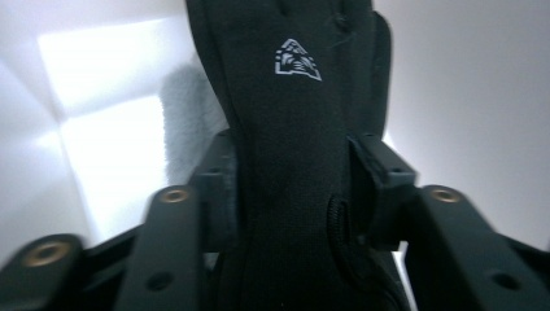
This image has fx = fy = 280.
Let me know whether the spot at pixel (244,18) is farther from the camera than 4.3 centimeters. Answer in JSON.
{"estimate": true}
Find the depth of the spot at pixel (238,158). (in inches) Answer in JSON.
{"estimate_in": 3.7}
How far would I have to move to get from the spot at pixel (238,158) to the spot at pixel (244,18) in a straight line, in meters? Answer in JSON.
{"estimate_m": 0.054}
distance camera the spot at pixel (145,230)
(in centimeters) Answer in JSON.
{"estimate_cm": 6.3}
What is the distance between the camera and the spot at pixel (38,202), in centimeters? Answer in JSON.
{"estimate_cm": 15.5}
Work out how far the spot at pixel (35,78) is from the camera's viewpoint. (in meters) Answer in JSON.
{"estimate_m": 0.165}
